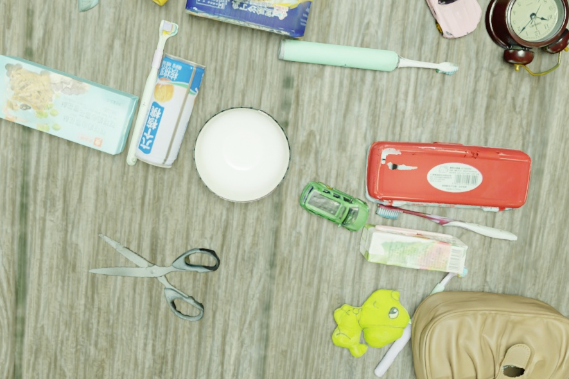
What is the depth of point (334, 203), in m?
0.736
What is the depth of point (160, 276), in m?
0.775
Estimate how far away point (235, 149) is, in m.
0.697
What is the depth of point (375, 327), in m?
0.760
